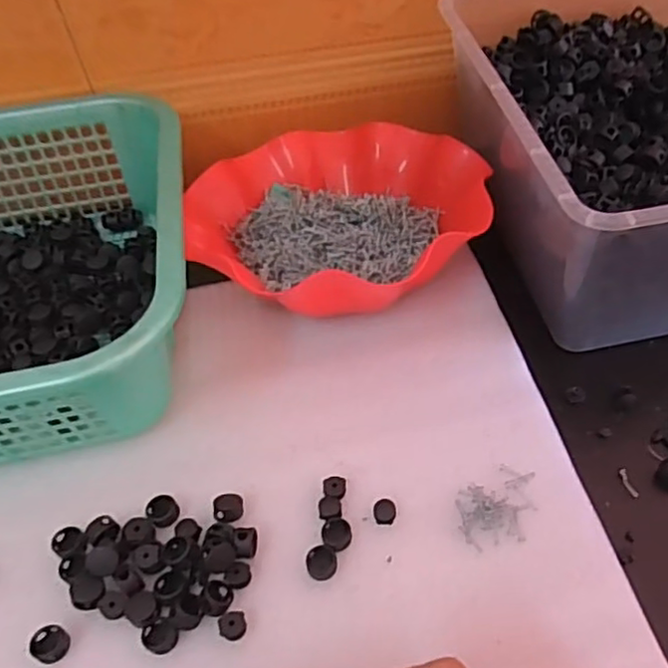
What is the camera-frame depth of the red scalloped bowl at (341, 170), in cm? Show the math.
Edge pixels: (184, 236), (493, 205)
True size parallel to the image plane ~ 23.3 cm
Size in pixels = sqrt((493 - 184)**2 + (236 - 205)**2) = 311 px
Focal length ~ 640 px
Distance from the camera = focal length * true size / size in pixels = 640 * 23.3 / 311 = 47.9 cm
